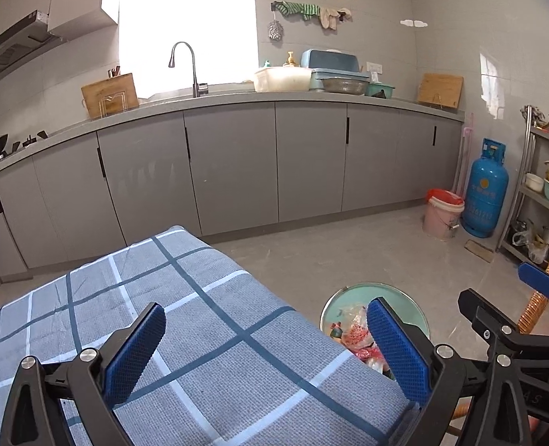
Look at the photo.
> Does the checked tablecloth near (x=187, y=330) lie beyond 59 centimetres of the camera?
no
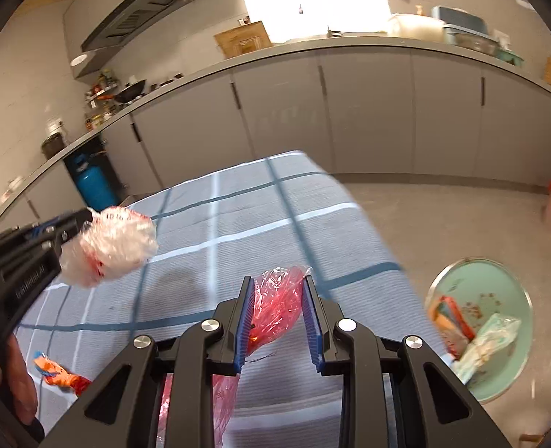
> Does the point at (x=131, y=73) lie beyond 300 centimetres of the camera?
no
